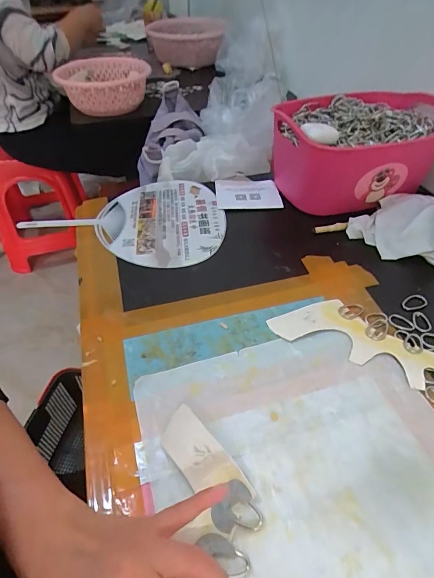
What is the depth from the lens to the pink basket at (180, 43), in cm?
109.8
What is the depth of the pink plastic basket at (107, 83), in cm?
89.8
